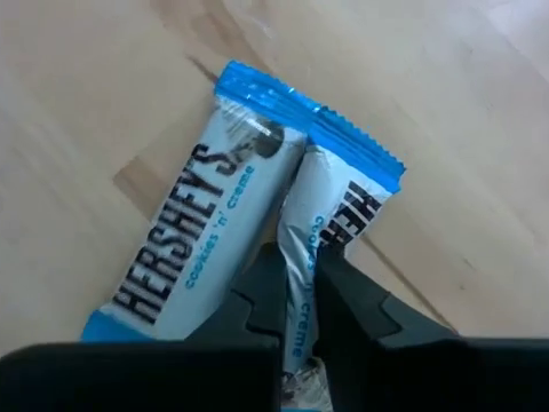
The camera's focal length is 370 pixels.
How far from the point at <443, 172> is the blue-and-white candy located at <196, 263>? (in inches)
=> 3.3 inches
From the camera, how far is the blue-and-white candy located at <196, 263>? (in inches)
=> 4.0 inches
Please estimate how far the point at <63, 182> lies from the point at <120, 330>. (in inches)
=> 1.8 inches
